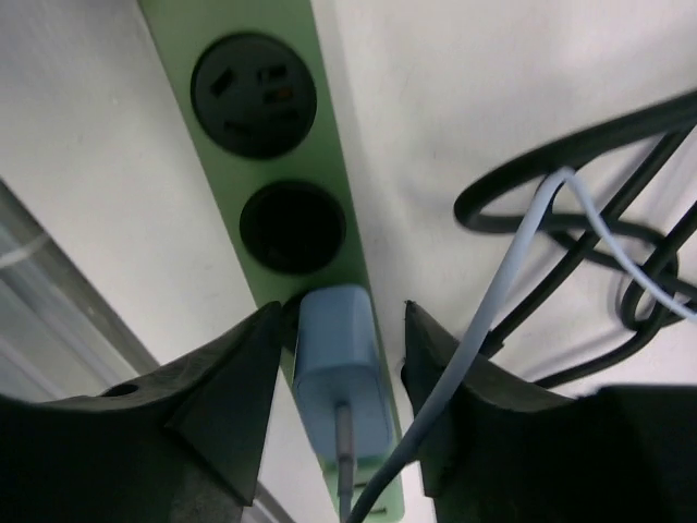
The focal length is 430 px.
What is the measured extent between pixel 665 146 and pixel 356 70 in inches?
5.10

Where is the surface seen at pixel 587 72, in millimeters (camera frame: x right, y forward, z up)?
(89, 163, 72)

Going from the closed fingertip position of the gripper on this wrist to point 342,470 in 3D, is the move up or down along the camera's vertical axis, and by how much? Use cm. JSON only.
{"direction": "down", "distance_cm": 4.5}

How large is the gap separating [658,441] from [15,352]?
0.25 metres

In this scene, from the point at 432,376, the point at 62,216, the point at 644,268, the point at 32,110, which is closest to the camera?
the point at 432,376

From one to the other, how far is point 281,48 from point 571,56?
11.0 centimetres

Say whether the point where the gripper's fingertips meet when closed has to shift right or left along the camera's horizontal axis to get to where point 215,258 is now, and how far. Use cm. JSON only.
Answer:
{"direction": "left", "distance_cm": 5.7}

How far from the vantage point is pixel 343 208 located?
0.495 ft

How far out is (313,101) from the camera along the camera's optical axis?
0.425 ft

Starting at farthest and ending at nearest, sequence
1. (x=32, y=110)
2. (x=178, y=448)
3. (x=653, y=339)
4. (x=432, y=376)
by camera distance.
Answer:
(x=653, y=339) → (x=32, y=110) → (x=432, y=376) → (x=178, y=448)

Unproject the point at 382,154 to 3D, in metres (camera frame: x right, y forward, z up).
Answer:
(0.010, 0.172, 0.042)

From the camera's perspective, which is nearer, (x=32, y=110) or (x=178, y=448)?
(x=178, y=448)

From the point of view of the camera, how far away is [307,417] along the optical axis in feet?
0.44

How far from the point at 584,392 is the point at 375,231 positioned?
17.7cm

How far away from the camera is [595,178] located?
0.19 metres

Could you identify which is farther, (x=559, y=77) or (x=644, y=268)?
(x=644, y=268)

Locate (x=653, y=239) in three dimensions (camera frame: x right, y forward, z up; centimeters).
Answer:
(13.0, 18.6, 0.9)

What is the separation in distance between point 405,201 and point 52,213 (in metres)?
0.14

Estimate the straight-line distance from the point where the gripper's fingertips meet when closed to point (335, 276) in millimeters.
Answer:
19

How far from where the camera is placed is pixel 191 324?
0.20 meters

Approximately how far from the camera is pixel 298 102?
0.13 meters

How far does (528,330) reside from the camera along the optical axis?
22.9 cm

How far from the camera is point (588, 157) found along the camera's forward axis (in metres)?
0.10

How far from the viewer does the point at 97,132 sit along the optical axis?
156mm

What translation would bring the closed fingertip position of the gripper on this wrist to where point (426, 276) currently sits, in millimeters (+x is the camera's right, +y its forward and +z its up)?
(38, 55, 10)

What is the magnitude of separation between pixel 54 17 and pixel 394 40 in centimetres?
11.2
